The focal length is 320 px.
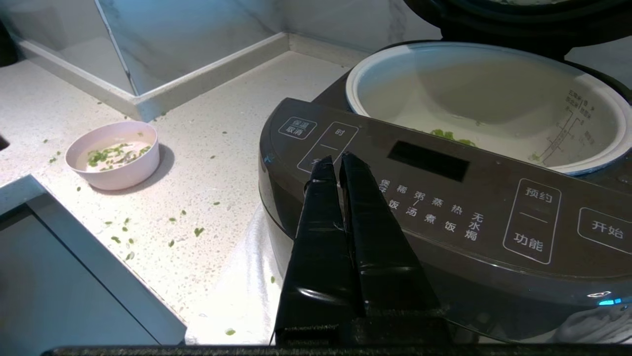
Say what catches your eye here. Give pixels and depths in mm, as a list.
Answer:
- cooker (444, 207): 146 mm

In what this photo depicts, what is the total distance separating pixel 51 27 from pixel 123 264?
58.5 centimetres

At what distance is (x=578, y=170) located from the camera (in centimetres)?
18.5

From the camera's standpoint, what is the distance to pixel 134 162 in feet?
1.27

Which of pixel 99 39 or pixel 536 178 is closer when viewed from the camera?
pixel 536 178

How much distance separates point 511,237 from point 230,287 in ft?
0.82

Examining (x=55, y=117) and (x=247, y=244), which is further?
(x=55, y=117)

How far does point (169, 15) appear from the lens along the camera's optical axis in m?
0.52

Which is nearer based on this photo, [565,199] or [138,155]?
[565,199]

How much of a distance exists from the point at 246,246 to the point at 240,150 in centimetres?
16.5

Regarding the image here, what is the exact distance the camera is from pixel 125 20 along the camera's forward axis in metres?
0.47

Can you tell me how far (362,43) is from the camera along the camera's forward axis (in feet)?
2.34

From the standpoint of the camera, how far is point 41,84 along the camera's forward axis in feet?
1.93

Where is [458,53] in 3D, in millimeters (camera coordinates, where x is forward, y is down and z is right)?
(353, -142, 159)

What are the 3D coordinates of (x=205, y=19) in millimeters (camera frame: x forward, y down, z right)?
(578, -295, -204)

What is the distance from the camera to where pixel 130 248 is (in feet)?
1.12

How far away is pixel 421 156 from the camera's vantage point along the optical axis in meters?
0.17

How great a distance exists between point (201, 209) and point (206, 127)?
0.16m
